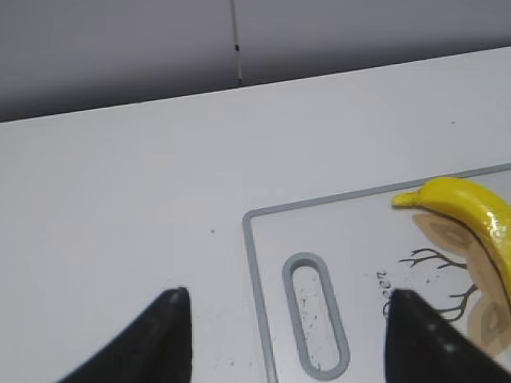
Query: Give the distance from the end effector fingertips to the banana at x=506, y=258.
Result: 35.9 centimetres
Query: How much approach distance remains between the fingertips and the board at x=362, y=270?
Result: 30.6 centimetres
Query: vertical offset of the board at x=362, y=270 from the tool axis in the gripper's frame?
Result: Down: 15.6 centimetres
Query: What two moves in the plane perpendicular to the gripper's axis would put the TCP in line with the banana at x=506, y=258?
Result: Right: 18.0 centimetres, down: 13.0 centimetres
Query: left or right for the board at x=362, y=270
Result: Right
